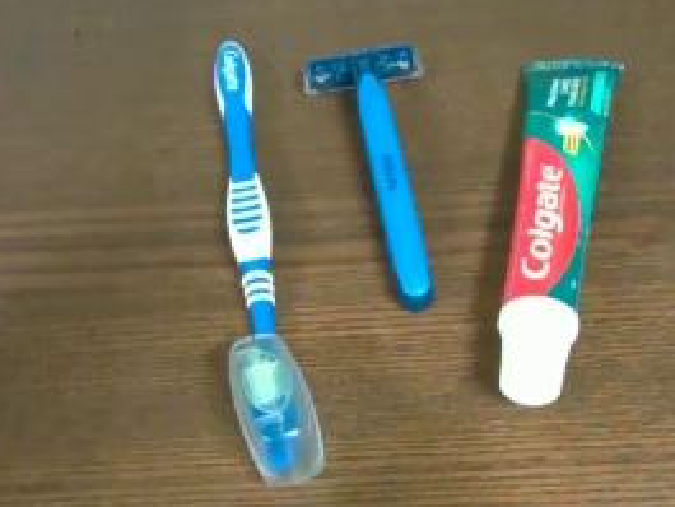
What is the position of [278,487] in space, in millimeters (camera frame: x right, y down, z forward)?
(-15, 62, 215)

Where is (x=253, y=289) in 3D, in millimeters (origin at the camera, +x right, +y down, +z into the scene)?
(-25, 11, 249)

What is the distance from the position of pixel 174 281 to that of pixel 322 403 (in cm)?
6.8

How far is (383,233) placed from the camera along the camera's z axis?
0.268 metres

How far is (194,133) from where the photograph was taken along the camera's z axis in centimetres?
31.0

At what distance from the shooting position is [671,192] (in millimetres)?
264

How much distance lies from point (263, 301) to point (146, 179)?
78mm

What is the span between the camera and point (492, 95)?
11.98 inches

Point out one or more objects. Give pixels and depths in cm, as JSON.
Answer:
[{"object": "blue razor", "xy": [385, 159], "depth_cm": 26.9}, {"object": "toothpaste tube", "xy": [548, 225], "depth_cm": 23.4}, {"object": "blue toothbrush", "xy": [258, 248], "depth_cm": 25.6}]

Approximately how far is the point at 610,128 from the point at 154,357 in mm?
171

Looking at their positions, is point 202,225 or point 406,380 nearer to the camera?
point 406,380

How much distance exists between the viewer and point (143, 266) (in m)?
0.271

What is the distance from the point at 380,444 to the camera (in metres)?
0.219

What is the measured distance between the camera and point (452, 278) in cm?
25.2

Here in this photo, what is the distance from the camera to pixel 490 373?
229 millimetres

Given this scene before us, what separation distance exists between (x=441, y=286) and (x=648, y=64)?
127 mm

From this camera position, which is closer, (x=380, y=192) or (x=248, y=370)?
(x=248, y=370)

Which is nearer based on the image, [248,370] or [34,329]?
[248,370]
